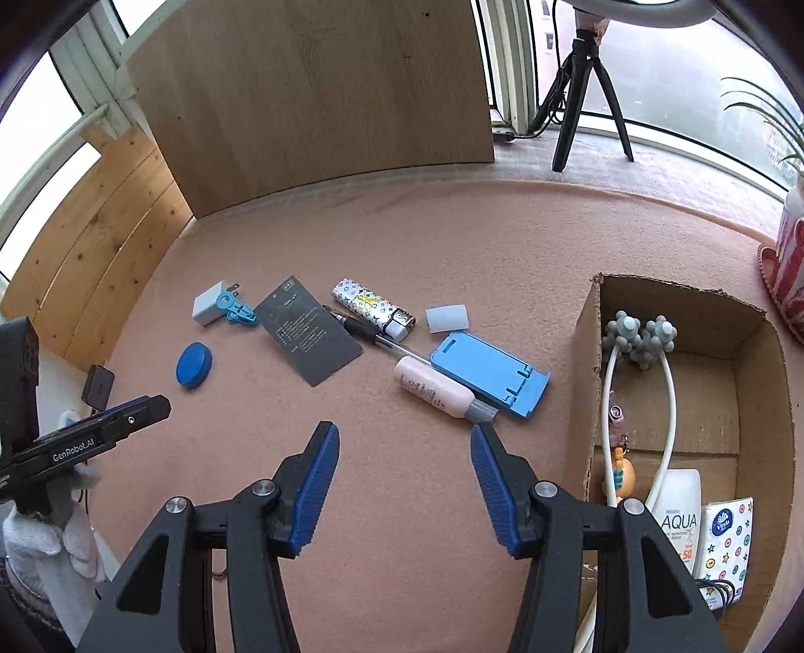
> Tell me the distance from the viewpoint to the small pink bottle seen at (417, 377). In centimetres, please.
I'd say 19.7 cm.
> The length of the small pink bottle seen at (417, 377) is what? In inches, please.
2.8 in, roughly.
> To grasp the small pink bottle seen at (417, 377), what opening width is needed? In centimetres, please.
It's about 2.0 cm across.
